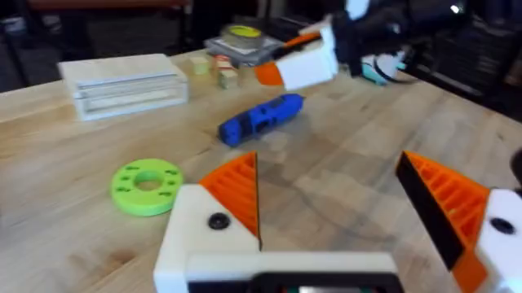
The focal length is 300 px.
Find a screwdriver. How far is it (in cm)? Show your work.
Pixel: (261, 118)
Edge pixels: (255, 106), (267, 131)
Span in the image = √((267 − 255)² + (131 − 106)²) = 28 px
Actual span ≈ 5.0 cm
Depth = focal length × actual span / span in the image = 300 × 5.0 / 28 = 53.6 cm
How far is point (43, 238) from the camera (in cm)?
32.1
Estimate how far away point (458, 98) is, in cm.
83.5
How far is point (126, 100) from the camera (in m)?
0.518
